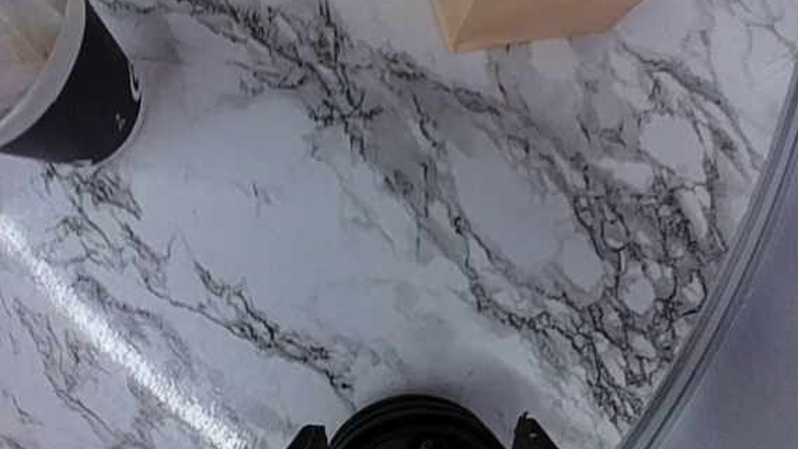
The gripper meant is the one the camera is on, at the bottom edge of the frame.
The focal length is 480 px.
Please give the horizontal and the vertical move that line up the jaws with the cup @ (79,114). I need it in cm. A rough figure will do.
left by 13 and up by 5
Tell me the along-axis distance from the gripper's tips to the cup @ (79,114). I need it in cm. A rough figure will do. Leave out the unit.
10
